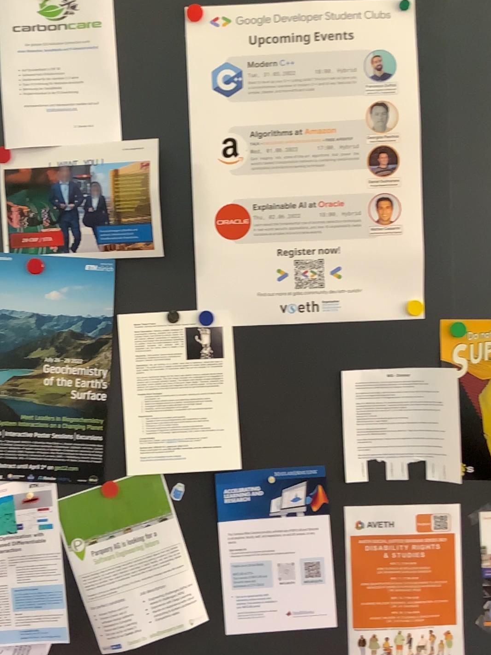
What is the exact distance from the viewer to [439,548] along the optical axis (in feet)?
4.55

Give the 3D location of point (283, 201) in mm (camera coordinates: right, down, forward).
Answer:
(69, -228, 1336)

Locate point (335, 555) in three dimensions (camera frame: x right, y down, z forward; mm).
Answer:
(165, 417, 1380)

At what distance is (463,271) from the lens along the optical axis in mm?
1361

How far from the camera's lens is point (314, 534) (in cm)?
138

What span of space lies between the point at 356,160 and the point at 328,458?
1.79 feet

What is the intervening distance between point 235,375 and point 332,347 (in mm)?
185

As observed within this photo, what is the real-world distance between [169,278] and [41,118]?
14.6 inches

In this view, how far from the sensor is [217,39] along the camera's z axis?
132 centimetres

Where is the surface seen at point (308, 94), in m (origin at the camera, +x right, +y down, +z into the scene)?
(0.11, -0.42, 1.33)

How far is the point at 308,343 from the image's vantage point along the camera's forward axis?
1.36m

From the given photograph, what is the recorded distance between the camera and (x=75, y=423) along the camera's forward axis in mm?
1351

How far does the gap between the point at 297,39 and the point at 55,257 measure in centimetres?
59

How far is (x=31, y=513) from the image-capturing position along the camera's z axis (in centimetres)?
135

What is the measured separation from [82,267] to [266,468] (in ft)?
1.64

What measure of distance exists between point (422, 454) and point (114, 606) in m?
0.63

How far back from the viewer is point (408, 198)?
134cm

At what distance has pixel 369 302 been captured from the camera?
1.36 metres
